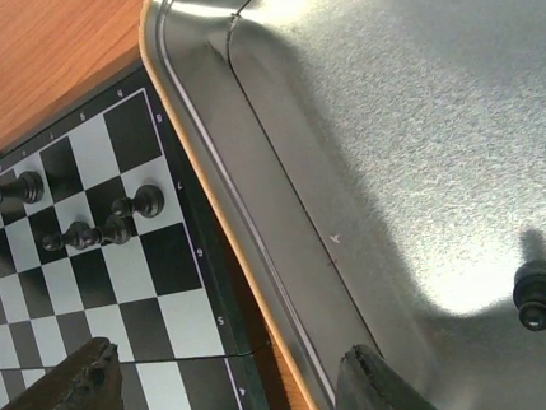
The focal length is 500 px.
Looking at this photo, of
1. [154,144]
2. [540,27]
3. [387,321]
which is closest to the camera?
[540,27]

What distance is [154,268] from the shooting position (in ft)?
0.79

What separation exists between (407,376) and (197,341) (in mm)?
94

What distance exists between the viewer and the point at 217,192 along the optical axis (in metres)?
0.16

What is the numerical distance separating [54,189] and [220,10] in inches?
5.81

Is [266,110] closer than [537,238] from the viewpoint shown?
No

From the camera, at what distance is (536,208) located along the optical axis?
0.535 feet

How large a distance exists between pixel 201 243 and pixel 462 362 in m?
0.11

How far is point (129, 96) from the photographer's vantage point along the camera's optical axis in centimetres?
23.0

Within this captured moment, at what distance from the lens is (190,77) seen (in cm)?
18.0

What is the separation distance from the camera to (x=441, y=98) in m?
0.17

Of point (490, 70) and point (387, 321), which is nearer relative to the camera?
point (490, 70)

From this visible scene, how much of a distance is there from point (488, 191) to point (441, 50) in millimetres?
49

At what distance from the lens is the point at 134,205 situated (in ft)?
0.72

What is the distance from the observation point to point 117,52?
25.1cm

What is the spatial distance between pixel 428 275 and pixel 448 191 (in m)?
0.03

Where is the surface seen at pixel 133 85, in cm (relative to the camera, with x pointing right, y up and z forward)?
(-6.6, 5.6, 22.8)

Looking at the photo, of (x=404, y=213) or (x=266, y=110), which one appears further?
(x=266, y=110)

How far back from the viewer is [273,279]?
0.17 metres

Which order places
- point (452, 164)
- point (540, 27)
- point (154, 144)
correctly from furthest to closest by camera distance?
point (154, 144)
point (452, 164)
point (540, 27)

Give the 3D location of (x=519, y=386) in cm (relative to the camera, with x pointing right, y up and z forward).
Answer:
(8.2, -6.1, 17.5)

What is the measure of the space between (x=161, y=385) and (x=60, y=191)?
11.9 centimetres

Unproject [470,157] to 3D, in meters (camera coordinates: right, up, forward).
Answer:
(0.065, 0.016, 0.170)
